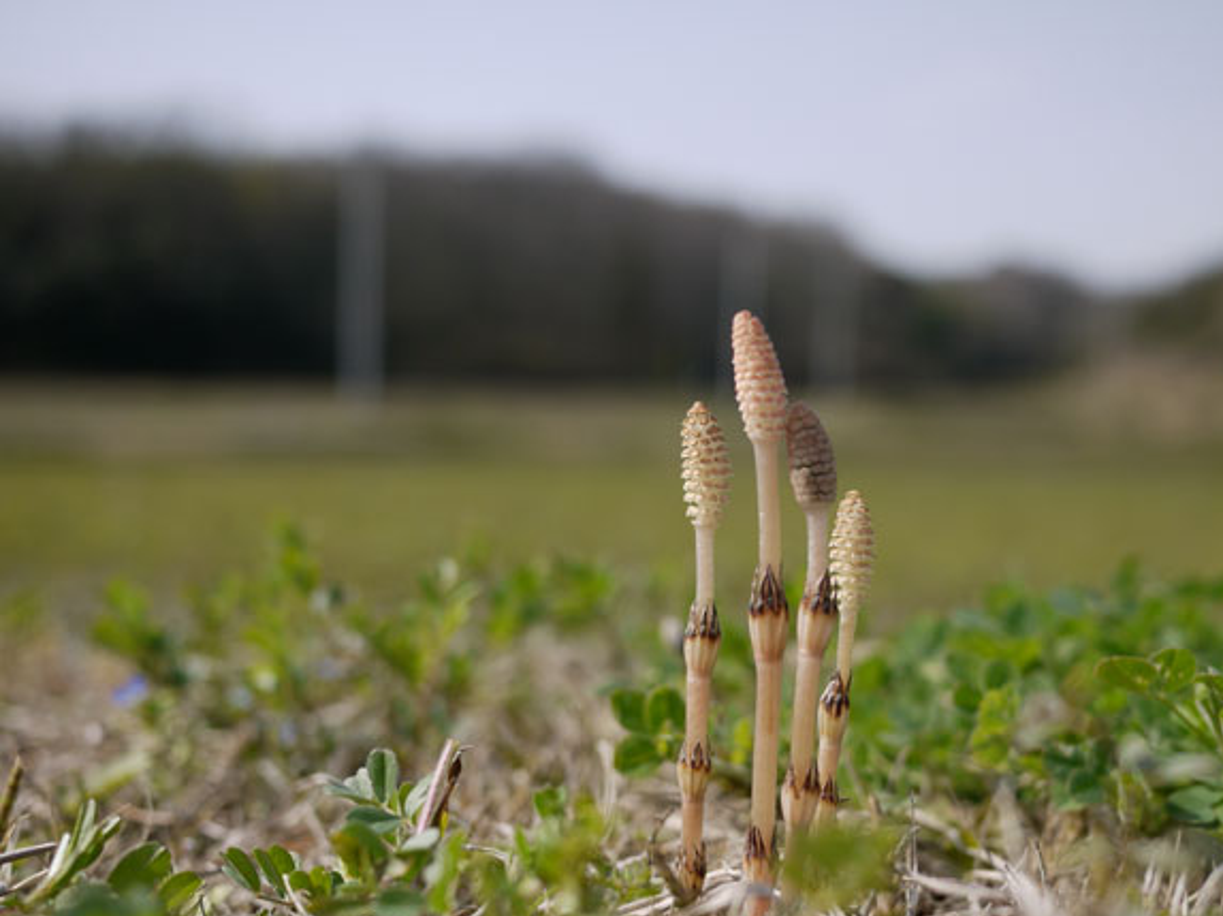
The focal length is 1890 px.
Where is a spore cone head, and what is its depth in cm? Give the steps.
Position in the image: (758, 381)
Edge pixels: (745, 312), (769, 440)
Span in pixels = sqrt((769 - 745)^2 + (440 - 312)^2) = 130 px
Actual span ≈ 2.8 cm
Distance = focal length * actual span / span in pixels = 1890 * 2.8 / 130 = 40.7 cm
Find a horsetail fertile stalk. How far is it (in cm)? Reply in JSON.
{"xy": [763, 586], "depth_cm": 43.7}
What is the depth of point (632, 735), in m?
0.563
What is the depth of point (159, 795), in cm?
65.5
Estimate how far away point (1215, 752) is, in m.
0.547
